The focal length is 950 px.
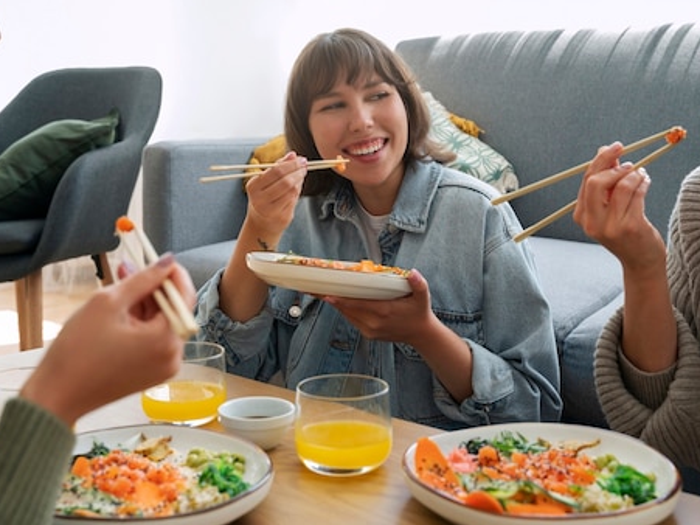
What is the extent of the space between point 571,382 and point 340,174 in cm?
73

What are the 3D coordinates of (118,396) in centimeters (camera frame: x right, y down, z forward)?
(-19, 11, 76)

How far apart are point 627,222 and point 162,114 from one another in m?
3.89

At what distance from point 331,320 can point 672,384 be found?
640 mm

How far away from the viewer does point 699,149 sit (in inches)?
106

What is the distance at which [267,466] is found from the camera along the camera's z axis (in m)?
1.05

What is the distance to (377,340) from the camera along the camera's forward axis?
1.68m

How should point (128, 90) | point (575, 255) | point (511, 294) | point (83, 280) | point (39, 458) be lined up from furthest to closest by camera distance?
point (83, 280), point (128, 90), point (575, 255), point (511, 294), point (39, 458)

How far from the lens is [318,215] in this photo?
1.91 m

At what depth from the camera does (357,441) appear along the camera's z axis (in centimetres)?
108

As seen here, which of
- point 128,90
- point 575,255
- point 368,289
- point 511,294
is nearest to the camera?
point 368,289

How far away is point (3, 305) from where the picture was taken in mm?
4768

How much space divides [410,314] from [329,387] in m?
0.34

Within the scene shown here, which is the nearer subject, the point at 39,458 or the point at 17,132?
the point at 39,458

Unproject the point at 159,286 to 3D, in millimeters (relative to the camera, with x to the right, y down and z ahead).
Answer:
(-153, 19, 751)

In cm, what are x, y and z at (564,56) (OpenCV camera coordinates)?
(68, -65, 304)

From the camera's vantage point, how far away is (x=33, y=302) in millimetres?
3345

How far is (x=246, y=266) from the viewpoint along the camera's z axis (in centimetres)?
173

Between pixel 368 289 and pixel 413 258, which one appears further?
pixel 413 258

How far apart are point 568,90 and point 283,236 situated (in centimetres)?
139

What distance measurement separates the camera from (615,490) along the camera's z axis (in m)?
0.97

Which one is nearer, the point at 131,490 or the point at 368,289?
the point at 131,490

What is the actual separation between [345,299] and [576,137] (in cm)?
169
